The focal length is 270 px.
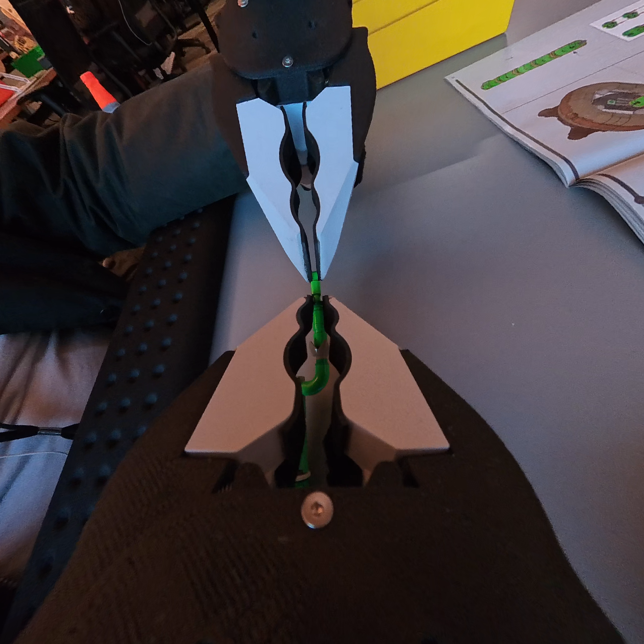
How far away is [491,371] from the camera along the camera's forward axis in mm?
144

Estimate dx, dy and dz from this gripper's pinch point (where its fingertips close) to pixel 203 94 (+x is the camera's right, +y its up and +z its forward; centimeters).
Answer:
(-9.5, 17.3, 6.8)

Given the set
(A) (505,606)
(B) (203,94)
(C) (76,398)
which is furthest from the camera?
(C) (76,398)

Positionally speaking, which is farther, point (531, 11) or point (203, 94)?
point (531, 11)

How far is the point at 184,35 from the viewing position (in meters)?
3.781

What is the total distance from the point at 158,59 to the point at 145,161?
3.406 m

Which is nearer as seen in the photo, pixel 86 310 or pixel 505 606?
pixel 505 606

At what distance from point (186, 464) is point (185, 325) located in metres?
0.168

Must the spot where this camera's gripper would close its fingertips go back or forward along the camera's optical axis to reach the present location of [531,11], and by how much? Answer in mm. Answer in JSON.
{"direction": "forward", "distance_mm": 127}

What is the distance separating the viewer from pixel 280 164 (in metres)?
0.146

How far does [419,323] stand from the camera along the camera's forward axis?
0.169 m

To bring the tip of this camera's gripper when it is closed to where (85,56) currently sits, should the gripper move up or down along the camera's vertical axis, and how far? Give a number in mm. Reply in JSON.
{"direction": "up", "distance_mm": 1706}

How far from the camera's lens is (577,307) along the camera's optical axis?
0.145m

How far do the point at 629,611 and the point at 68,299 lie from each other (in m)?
0.424

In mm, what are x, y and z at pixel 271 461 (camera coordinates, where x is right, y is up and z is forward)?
(-13, -37, 71)

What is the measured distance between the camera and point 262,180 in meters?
0.147

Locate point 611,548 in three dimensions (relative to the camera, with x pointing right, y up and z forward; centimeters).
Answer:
(11.1, -8.7, 10.4)

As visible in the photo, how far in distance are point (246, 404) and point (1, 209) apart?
35.1 cm

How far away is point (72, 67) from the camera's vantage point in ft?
5.403

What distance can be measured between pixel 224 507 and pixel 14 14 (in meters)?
4.024

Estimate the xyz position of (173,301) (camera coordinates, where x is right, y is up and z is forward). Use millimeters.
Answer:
(-125, 17, 228)

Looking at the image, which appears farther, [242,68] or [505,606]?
[242,68]

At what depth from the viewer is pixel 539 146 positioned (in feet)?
0.636

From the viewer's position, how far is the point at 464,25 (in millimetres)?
269

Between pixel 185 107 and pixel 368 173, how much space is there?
0.164m

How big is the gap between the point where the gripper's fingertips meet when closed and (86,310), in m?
0.283

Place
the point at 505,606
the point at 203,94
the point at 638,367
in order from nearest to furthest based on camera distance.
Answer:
the point at 505,606
the point at 638,367
the point at 203,94
